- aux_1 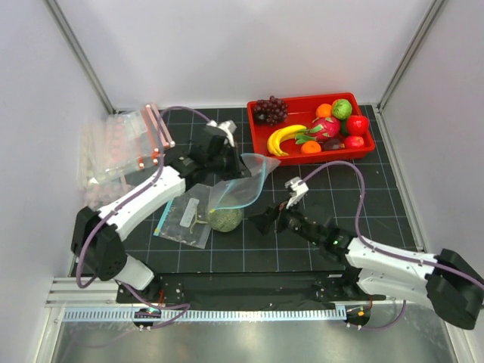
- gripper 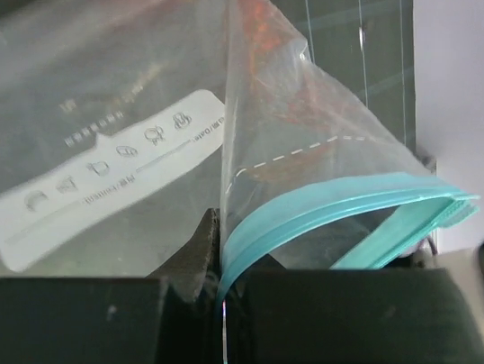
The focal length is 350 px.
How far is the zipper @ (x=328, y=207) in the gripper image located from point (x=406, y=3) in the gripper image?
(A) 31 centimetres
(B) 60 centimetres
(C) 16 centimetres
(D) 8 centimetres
(B) 60 centimetres
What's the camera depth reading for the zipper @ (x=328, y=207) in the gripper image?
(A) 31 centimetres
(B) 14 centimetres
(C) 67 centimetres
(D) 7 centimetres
(D) 7 centimetres
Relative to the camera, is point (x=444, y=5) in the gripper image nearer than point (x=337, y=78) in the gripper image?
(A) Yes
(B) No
(B) No
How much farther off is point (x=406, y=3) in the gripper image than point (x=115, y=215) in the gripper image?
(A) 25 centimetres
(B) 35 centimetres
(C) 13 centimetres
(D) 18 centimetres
(B) 35 centimetres
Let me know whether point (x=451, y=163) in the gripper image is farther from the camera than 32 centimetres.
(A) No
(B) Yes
(B) Yes
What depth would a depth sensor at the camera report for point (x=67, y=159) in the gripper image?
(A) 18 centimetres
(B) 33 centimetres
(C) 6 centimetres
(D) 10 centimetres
(A) 18 centimetres
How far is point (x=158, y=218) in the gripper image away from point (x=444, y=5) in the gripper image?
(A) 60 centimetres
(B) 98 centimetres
(A) 60 centimetres
